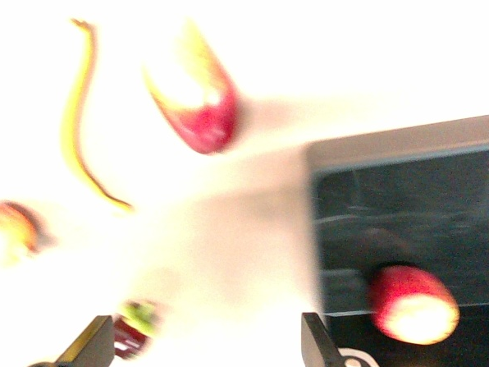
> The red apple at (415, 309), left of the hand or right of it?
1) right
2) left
1) right
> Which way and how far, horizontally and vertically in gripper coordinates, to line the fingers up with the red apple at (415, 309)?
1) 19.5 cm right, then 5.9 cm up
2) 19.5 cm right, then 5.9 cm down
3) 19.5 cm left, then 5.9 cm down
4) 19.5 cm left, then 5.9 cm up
2) 19.5 cm right, then 5.9 cm down
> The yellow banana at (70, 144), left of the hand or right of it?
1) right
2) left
2) left
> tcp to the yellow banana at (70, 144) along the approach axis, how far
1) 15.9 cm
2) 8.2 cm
1) 15.9 cm
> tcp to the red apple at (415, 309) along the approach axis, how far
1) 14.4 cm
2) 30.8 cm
1) 14.4 cm
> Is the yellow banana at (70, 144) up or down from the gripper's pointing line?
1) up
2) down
1) up
